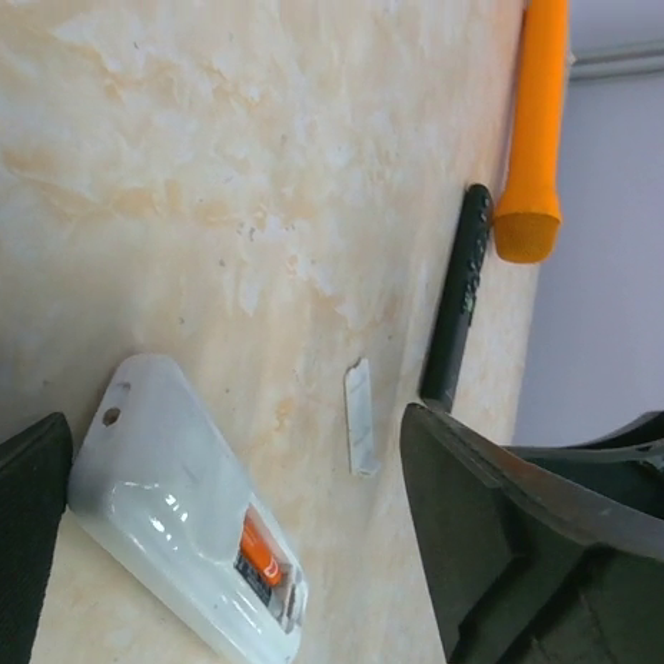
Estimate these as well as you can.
Quick one: depth of the orange-red battery, in cm?
=> 19.9
gripper has to go right for the long orange cylinder at (527, 218)? (Y/N)
=> Y.
Fingertips to the black remote: how far, in cm?
=> 28.0
How far do the fingertips need to slide left or right to match up with the orange-red battery, in cm? Positive means left.
=> -0.4
How far does the hand have to reach forward to get level with the long orange cylinder at (527, 218), in cm?
=> 28.8
